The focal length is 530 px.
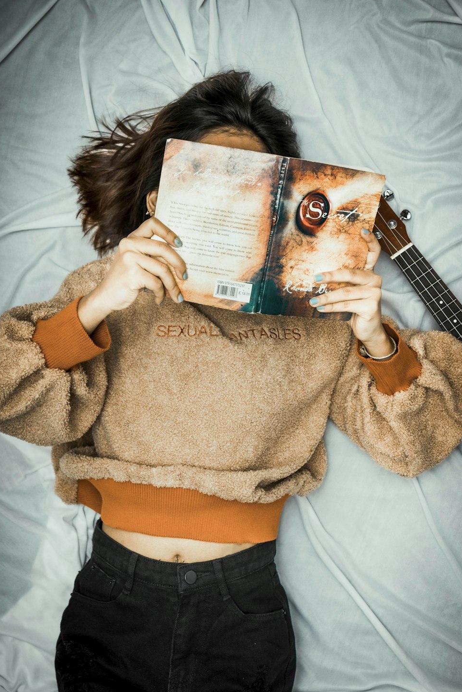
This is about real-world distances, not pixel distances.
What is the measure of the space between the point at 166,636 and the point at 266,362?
503 millimetres

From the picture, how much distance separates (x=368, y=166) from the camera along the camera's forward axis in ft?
3.88

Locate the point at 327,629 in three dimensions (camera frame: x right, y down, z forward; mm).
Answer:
(208, 614, 1149)

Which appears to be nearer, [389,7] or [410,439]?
[410,439]

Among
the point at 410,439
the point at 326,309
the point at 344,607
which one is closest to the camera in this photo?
the point at 326,309

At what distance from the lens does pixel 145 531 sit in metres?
0.96

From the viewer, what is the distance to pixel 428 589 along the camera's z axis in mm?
1142

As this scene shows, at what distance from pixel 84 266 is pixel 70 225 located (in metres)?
0.25

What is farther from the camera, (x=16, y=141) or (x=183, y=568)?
(x=16, y=141)

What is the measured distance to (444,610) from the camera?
3.73 ft

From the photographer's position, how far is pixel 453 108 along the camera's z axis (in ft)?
3.83

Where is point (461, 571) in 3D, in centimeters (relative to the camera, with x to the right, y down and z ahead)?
(49, 48, 113)

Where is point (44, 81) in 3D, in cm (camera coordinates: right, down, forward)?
(-43, -61, 122)

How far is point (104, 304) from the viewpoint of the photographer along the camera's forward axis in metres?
0.83

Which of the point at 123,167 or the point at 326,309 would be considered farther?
the point at 123,167

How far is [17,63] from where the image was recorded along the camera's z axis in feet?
3.97

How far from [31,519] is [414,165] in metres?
1.16

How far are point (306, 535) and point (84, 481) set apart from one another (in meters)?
0.50

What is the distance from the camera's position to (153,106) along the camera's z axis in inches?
48.6

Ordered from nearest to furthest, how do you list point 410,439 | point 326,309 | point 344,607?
point 326,309 < point 410,439 < point 344,607

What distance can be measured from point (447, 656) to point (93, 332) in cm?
100

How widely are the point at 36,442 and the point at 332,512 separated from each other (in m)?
0.65

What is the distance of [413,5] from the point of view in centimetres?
117
